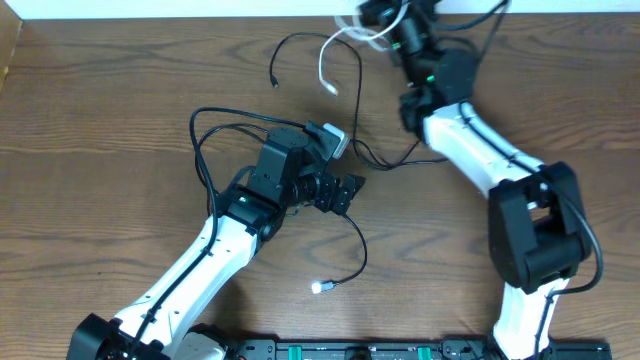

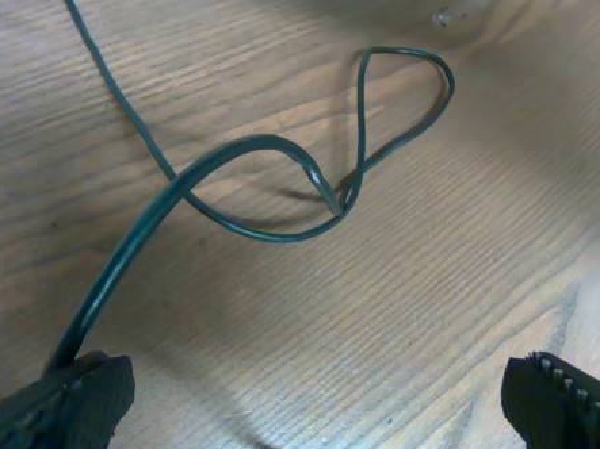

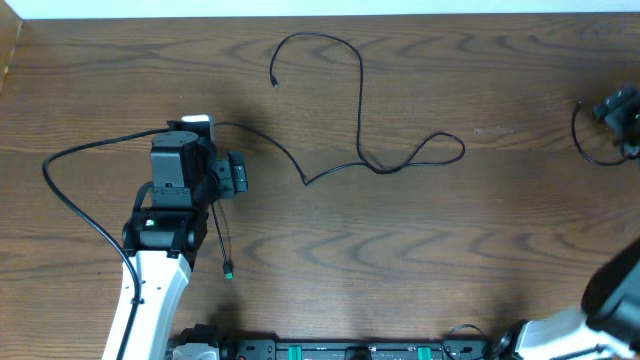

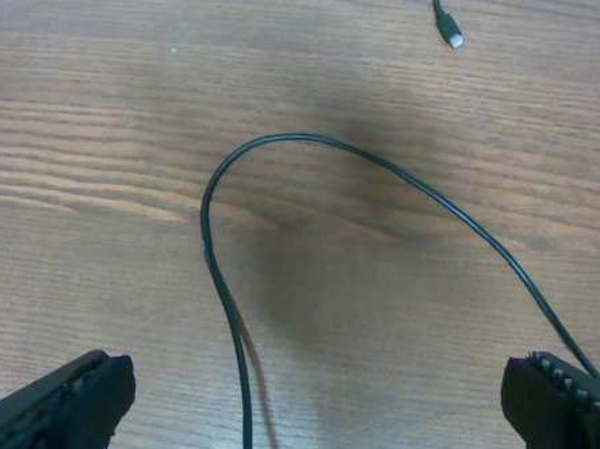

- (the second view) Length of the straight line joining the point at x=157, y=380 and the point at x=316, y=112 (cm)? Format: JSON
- {"result_cm": 18.8}
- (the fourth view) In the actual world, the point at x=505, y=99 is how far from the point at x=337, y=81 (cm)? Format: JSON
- {"result_cm": 12.3}
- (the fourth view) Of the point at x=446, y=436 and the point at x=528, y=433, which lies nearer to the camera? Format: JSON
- {"result": "point at x=528, y=433"}
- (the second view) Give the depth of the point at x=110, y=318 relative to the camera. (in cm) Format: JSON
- {"result_cm": 22.3}
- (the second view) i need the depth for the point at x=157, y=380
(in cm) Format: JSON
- {"result_cm": 21.7}
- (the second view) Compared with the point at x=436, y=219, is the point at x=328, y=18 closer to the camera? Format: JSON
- {"result": false}
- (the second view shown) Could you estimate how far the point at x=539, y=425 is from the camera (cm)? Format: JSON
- {"result_cm": 9.1}
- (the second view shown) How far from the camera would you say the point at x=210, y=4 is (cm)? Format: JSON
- {"result_cm": 31.0}
